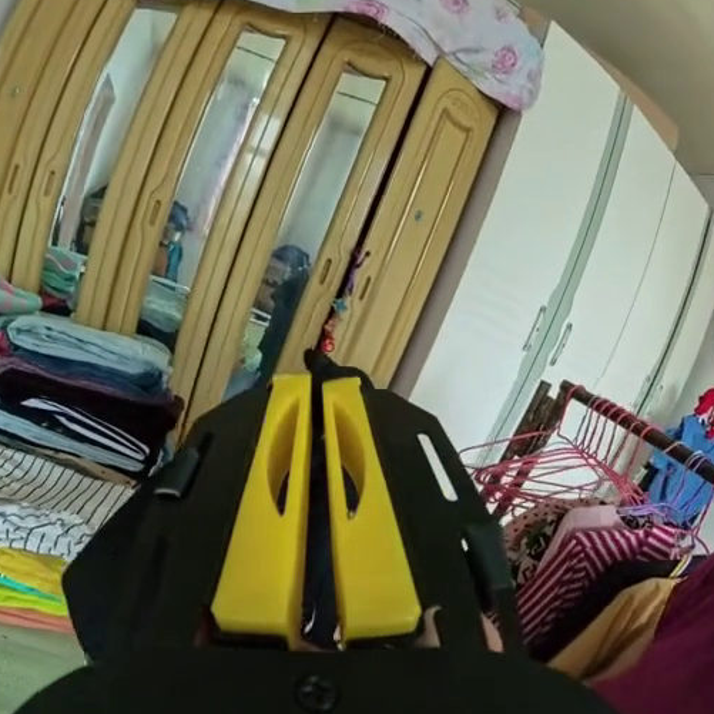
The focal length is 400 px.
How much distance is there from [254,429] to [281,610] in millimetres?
46

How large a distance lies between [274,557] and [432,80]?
2057 mm

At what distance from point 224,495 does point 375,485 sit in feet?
0.106

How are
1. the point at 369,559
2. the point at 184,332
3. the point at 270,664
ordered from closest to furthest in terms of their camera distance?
1. the point at 270,664
2. the point at 369,559
3. the point at 184,332

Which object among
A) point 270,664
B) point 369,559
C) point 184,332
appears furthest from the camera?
point 184,332

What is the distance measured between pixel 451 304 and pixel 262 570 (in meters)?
2.021

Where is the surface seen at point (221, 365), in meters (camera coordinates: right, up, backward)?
(-0.606, -0.032, -1.736)

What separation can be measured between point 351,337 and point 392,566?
1.836 m

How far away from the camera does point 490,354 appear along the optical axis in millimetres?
2200

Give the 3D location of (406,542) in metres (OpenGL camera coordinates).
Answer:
(0.010, -0.035, -0.072)

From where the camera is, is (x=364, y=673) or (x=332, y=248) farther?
(x=332, y=248)

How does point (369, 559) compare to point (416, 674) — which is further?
point (369, 559)

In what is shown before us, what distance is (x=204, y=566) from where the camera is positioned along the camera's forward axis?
0.207 feet

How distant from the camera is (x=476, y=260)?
6.527 ft

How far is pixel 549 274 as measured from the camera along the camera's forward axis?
2235 mm

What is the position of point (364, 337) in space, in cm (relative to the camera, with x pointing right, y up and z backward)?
(3.5, 9.7, -193.0)

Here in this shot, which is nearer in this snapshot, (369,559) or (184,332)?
(369,559)

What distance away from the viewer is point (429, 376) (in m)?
2.065

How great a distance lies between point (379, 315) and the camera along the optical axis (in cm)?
193.2

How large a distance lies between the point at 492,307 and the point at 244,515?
2.198m

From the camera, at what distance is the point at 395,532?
0.240 feet

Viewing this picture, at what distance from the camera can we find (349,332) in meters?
1.890

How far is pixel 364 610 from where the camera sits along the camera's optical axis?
0.060 m
